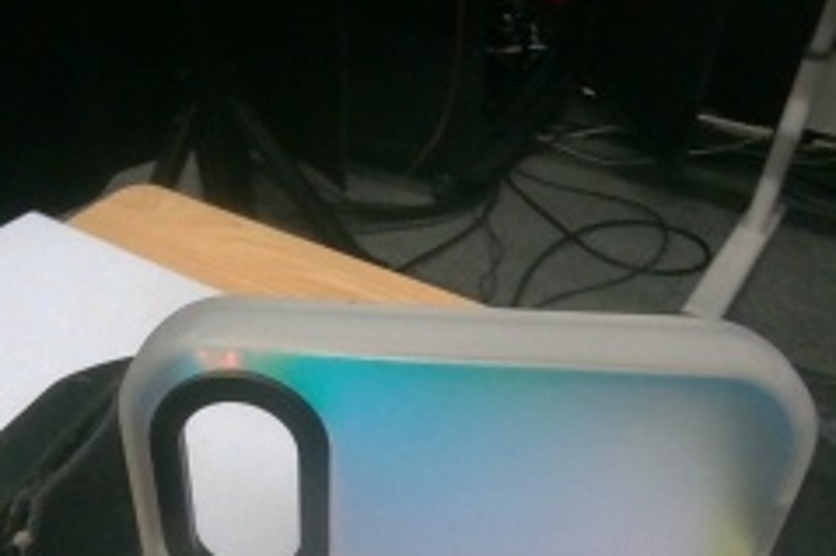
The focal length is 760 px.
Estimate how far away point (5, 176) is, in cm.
128.4
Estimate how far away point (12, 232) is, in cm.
52.3
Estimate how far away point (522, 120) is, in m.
1.791
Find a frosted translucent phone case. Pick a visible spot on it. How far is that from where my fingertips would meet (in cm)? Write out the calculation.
Where the fingertips would meet: pixel (425, 420), depth ≈ 11.2 cm
Frosted translucent phone case: pixel (554, 459), depth ≈ 7.3 cm
Ahead = object depth − fingertip depth = 7.3 − 11.2 = -3.9 cm
Right of the fingertips ≈ 0.9 cm
Down from the fingertips ≈ 0.1 cm
Straight-line distance = √(ahead² + right² + down²) = √((-3.9)² + 0.9² + 0.1²) = 4.0 cm
